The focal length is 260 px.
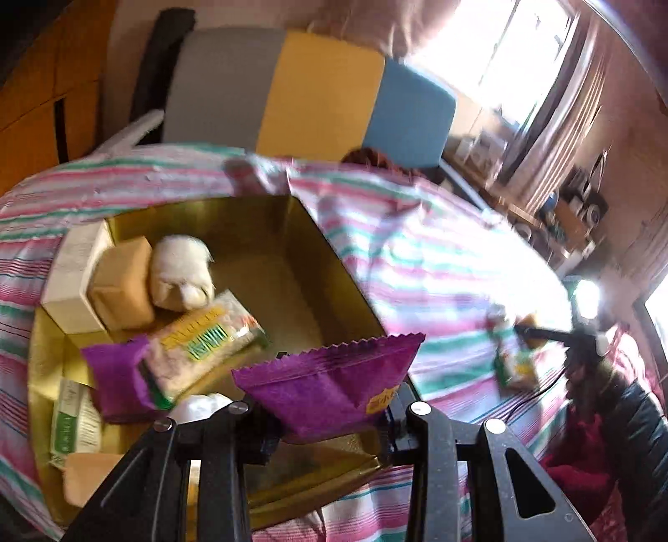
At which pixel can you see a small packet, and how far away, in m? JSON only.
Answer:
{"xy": [512, 363], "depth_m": 0.265}

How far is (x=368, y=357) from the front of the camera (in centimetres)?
7.2

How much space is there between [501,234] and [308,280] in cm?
71.6

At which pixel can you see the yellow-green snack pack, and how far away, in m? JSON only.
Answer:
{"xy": [209, 338], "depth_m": 0.172}

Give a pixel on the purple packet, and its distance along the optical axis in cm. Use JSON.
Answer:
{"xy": [330, 388], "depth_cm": 7.3}

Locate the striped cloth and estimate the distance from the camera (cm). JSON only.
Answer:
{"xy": [418, 259], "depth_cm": 36.7}

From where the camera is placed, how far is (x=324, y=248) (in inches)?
9.43

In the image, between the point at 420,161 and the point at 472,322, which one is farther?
the point at 420,161

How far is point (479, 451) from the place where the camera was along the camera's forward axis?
0.193 feet

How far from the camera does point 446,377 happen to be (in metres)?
0.242

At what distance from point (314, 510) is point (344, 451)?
0.179 ft

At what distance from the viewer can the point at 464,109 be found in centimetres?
102.4

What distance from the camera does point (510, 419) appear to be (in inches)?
8.96

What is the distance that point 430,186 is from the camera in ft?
1.668

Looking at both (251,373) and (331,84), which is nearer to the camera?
(251,373)

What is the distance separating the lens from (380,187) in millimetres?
424

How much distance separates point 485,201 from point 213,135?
1121 mm

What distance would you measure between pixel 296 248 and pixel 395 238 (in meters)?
0.155

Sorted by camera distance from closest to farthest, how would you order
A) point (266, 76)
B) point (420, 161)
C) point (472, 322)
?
1. point (472, 322)
2. point (266, 76)
3. point (420, 161)

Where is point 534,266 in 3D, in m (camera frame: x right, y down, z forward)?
(0.624, -0.074, 0.593)

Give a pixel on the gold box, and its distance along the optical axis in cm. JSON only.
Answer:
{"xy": [292, 234], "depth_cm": 29.0}

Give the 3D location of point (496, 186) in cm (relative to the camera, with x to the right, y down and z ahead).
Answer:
(89.7, -56.0, 108.0)
